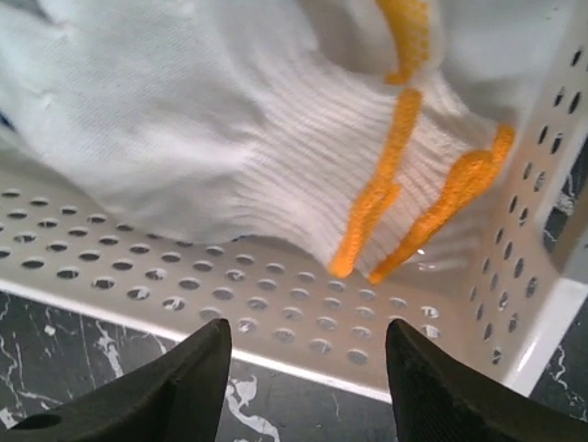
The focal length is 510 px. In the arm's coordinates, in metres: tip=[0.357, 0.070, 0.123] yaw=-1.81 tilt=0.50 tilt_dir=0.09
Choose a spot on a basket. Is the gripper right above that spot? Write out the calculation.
Basket: at (542, 34)
Where the gripper would land: (334, 261)
Error right in the image ≈ 0.075 m
Error up in the image ≈ 0.082 m
Image right, in the arm's axes = (cos(yaw), sin(yaw)) = (cos(-1.81), sin(-1.81)) = (-0.237, -0.972)
Image up, in the arm's axes = (-sin(yaw), cos(yaw)) = (0.972, -0.237)
Move = error right * image right + error up * image up = 0.075 * (-0.237, -0.972) + 0.082 * (0.972, -0.237) = (0.062, -0.092) m
Goal = tip + move = (0.357, 0.070) + (0.062, -0.092) = (0.419, -0.022) m
Distance to move = sqrt(0.062^2 + (-0.092)^2) = 0.111 m
Lined up (within 0.02 m)? 0.111 >= 0.02, so no
